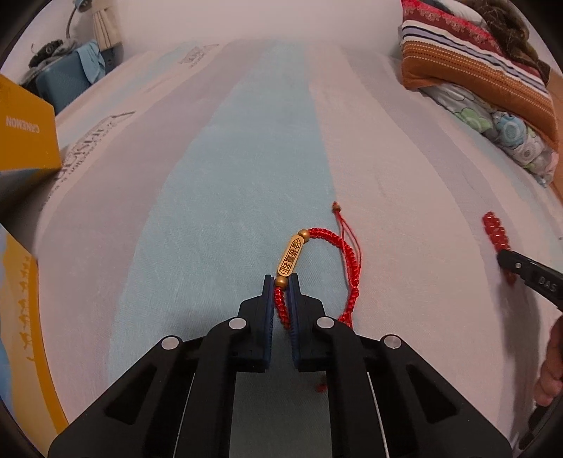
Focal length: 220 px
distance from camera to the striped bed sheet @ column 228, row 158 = 19.4 centimeters
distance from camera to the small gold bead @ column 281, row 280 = 11.9 centimeters
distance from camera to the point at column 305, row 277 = 12.5 centimeters
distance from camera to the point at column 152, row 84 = 40.6 centimeters
